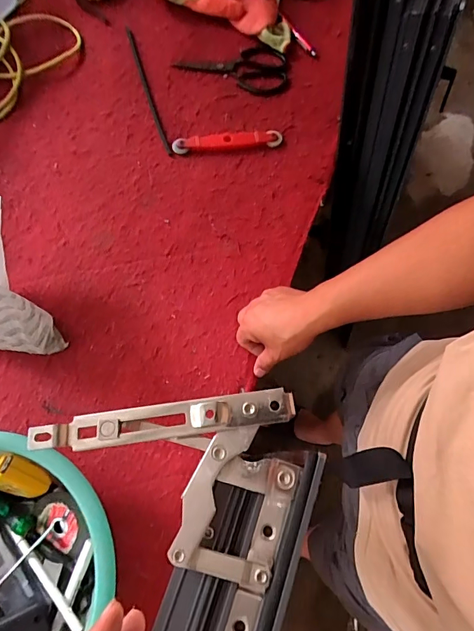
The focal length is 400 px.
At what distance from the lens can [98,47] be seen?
0.790 meters

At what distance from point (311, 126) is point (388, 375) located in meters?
0.495

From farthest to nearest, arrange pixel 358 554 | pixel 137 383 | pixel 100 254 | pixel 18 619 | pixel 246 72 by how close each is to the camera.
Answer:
pixel 246 72
pixel 100 254
pixel 137 383
pixel 358 554
pixel 18 619

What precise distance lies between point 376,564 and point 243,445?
351mm

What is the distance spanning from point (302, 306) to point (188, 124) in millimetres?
452

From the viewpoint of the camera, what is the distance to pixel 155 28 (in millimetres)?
793

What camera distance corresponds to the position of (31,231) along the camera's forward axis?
0.662 meters

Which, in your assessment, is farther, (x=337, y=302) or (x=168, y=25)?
(x=168, y=25)

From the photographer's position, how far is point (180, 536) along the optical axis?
22.5cm

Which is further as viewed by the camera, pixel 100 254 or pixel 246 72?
pixel 246 72

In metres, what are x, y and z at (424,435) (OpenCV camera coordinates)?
(0.153, 0.098, 0.323)

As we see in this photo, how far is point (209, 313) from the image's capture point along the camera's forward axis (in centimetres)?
61.9

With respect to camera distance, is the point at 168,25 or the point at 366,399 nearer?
the point at 366,399

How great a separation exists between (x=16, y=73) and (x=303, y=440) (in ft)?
4.065

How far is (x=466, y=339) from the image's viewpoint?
1.088ft

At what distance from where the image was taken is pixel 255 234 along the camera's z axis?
670 millimetres

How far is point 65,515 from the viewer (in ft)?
1.650

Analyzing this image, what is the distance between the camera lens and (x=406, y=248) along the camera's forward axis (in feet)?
1.352

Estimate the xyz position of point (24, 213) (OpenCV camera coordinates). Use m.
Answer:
(-0.363, -0.174, 0.675)

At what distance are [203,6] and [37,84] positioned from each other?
15.21 inches

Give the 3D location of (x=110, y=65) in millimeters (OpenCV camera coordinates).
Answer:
(-251, -496, 784)

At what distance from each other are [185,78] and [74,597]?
0.866m

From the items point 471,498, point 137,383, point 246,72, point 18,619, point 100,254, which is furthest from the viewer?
point 246,72
